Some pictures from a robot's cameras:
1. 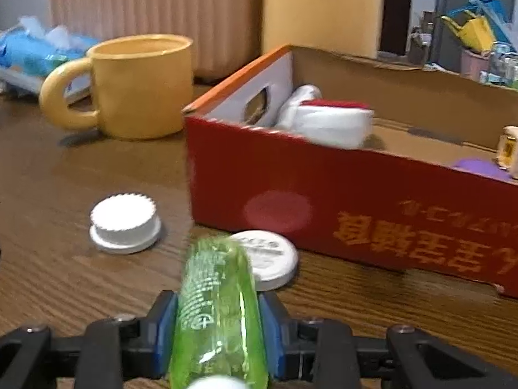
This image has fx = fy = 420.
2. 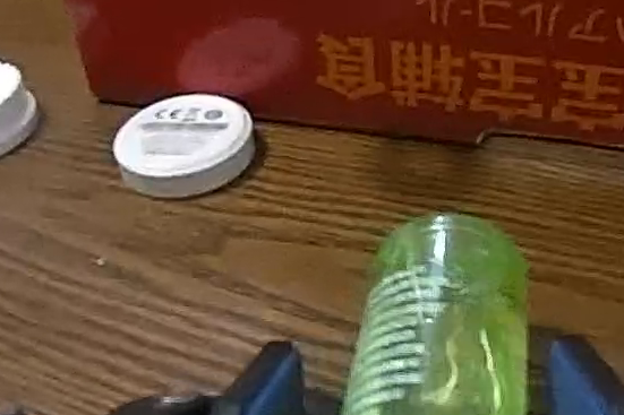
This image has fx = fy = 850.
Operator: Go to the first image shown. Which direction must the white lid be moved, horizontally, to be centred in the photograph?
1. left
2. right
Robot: 2.
